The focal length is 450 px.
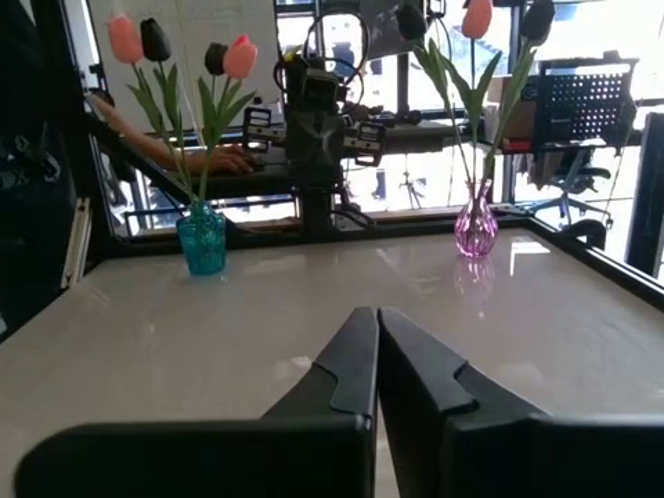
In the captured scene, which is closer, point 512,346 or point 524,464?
point 524,464

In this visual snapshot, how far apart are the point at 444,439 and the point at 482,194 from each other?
621mm

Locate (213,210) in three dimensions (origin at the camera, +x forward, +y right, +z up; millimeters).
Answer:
(664, -174, 56)

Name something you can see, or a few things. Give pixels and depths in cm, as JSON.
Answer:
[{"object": "teal vase", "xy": [201, 242], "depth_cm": 64.6}]

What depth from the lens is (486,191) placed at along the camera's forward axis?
637mm

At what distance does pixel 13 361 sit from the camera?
457 millimetres

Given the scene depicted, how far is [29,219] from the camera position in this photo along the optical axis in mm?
776

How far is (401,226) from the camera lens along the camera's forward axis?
2.552ft

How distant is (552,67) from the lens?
2076 millimetres

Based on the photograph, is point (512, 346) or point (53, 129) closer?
point (512, 346)

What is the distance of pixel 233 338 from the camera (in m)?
0.478

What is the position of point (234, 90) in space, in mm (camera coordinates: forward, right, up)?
(545, -118, 193)

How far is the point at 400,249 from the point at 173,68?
0.411 meters

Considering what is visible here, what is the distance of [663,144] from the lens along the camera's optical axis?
6.892 feet

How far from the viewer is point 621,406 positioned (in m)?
0.340

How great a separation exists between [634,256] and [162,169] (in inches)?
96.45

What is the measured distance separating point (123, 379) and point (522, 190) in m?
3.445

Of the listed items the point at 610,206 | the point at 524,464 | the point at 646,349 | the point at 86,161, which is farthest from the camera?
the point at 610,206
